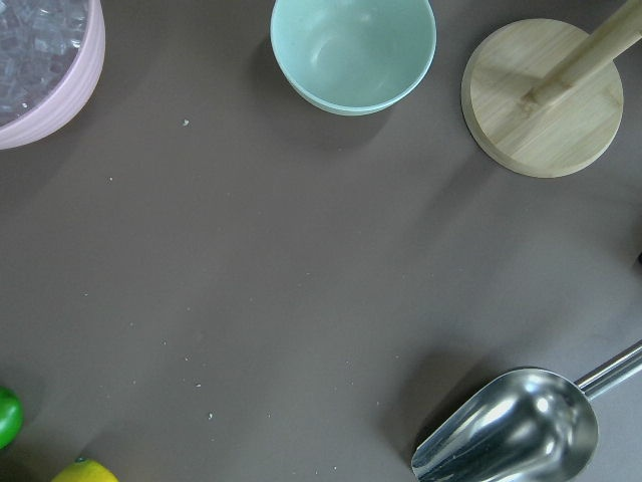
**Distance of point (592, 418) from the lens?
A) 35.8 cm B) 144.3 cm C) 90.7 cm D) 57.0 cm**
A

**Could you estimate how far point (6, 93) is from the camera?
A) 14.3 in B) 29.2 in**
A

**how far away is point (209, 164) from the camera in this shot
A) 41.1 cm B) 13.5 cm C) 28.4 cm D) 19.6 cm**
A

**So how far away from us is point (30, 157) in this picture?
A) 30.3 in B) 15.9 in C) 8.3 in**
B

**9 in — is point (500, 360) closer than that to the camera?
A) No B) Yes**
A

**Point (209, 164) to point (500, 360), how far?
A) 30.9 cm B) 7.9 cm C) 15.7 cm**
A

